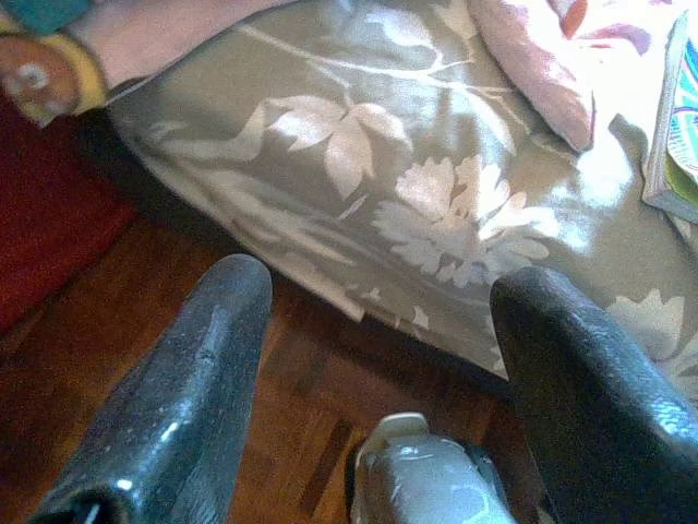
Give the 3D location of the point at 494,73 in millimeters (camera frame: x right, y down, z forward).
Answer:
(80, -108, 245)

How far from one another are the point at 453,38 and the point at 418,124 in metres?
0.053

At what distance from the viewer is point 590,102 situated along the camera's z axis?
230mm

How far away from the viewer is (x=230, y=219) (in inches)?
14.90

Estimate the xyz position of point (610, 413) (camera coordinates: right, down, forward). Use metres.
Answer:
(0.036, 0.020, 0.061)

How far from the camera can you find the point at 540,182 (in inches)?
9.84

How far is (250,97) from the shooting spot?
10.07 inches

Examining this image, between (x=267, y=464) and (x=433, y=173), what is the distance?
0.518 m

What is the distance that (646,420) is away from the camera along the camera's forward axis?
0.184 ft

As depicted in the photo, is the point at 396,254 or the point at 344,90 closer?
the point at 344,90

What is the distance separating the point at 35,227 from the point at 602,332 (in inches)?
23.58

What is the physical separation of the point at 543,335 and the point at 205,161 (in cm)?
27.7

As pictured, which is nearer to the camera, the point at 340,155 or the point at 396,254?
the point at 340,155

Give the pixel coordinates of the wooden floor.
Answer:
(164, 317)

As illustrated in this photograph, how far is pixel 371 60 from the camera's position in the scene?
0.809 feet

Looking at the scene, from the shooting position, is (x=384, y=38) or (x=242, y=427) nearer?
(x=242, y=427)

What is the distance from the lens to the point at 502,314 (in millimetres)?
98

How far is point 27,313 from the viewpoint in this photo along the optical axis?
0.632 m
